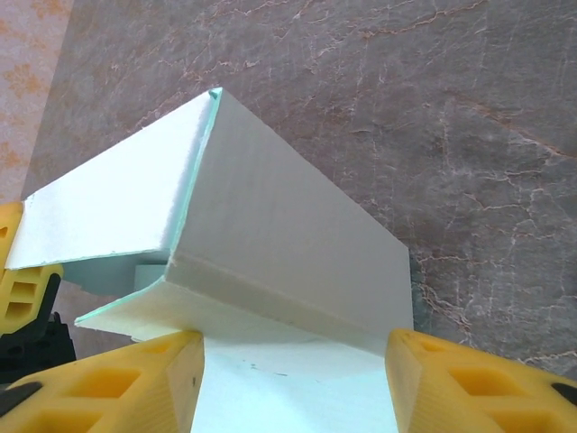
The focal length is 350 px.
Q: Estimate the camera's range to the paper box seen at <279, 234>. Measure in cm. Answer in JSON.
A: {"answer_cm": 8.3}
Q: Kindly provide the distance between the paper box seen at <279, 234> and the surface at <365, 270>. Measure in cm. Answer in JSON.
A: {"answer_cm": 3.9}
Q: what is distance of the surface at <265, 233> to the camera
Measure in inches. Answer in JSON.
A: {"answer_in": 3.1}
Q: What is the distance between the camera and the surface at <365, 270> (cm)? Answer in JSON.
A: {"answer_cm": 11.0}
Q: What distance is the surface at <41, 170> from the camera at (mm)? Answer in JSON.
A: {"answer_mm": 558}
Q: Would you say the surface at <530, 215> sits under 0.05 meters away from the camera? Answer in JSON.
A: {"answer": false}
